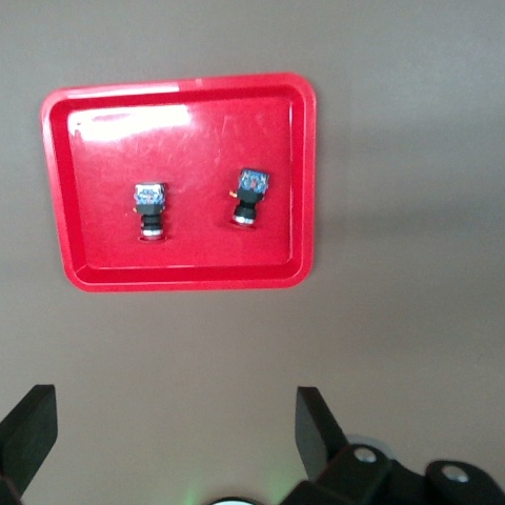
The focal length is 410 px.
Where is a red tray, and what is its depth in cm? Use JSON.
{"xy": [185, 134], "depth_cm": 51.9}
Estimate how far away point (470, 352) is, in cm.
58.4
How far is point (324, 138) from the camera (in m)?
0.51
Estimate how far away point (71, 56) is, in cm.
50.0
